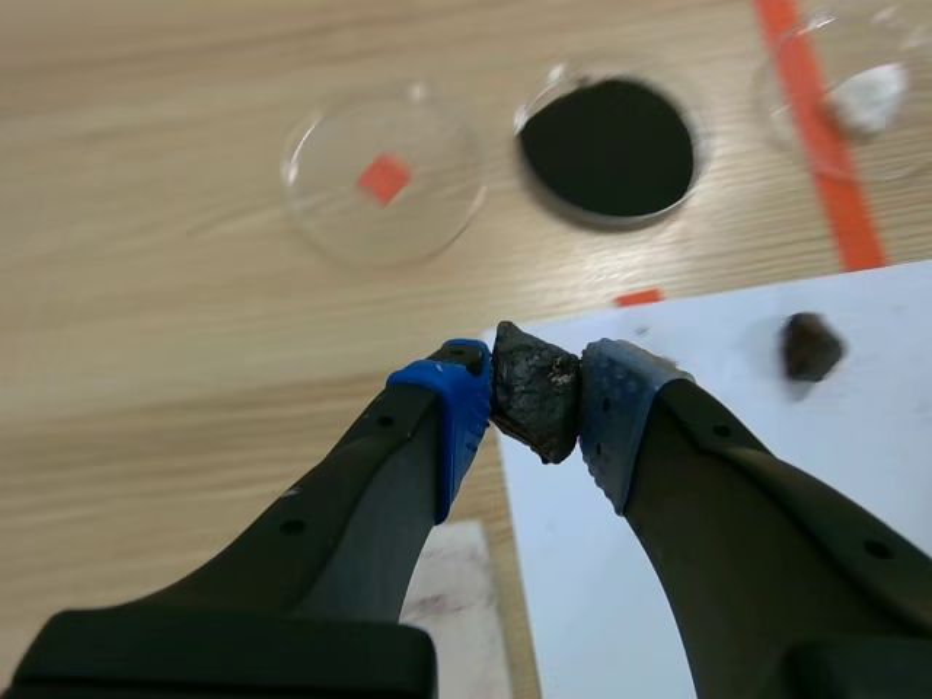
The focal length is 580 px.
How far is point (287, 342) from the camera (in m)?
0.243
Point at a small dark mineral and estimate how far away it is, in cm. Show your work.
Position in the image: (535, 374)
Edges: (533, 450), (537, 338)
Size in the image = sqrt((537 - 533)^2 + (450 - 338)^2) = 112 px
Real size: about 2.9 cm
Depth = focal length * real size / size in the image = 580 * 2.9 / 112 = 15.0 cm
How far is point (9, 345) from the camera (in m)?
0.244
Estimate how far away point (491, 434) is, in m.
0.231
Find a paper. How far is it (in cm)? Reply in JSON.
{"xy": [855, 430], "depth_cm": 23.0}
